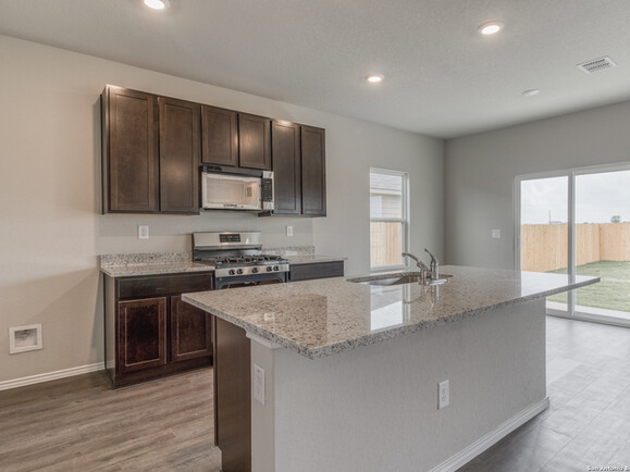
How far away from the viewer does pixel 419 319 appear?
1243mm

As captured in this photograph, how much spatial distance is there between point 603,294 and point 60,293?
19.1 ft

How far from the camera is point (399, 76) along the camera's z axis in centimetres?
358

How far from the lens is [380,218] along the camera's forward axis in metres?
5.41

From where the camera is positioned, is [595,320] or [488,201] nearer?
[595,320]

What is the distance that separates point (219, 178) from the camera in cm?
356

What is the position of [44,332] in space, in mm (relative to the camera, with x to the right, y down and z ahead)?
(-2145, 764, 3047)

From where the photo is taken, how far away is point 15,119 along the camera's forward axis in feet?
9.65

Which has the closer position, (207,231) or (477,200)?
(207,231)

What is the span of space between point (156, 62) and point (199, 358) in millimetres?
2574

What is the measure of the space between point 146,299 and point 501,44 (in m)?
3.41

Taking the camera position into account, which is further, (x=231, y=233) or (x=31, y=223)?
(x=231, y=233)

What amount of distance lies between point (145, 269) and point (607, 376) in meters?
3.76

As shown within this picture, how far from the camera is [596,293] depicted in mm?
4604

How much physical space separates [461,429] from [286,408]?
105 cm

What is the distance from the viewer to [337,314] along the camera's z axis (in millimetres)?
1328

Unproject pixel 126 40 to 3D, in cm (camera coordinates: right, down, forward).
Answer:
(-144, -150, 293)

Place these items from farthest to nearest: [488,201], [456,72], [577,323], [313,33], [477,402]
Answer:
1. [488,201]
2. [577,323]
3. [456,72]
4. [313,33]
5. [477,402]

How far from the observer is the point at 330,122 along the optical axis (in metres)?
4.75

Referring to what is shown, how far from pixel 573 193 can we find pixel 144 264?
511 cm

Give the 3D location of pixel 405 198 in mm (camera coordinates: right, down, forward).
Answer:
(1400, -581, 5753)

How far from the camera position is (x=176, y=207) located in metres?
3.34

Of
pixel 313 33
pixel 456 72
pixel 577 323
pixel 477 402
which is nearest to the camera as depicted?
pixel 477 402
